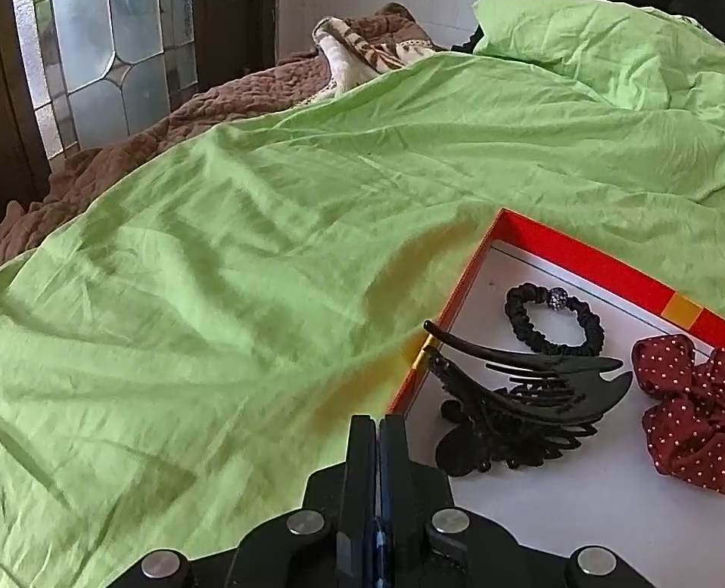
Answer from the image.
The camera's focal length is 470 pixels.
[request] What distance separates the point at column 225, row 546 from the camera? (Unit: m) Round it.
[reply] Estimated at 0.15 m.
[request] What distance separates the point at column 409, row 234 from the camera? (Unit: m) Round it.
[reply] Estimated at 0.28 m.
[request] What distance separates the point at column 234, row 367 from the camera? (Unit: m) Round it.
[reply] Estimated at 0.20 m.
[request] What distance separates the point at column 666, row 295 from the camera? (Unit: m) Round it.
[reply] Estimated at 0.25 m.
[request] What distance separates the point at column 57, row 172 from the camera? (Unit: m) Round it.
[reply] Estimated at 0.36 m.
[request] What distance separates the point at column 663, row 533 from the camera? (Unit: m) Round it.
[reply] Estimated at 0.16 m.
